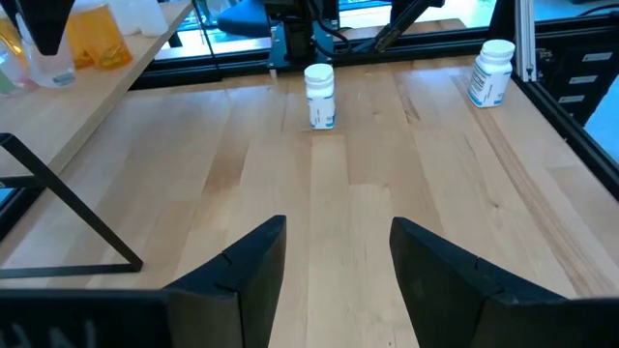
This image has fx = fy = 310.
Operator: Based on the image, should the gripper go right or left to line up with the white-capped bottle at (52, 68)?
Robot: left
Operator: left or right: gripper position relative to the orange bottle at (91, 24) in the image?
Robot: right
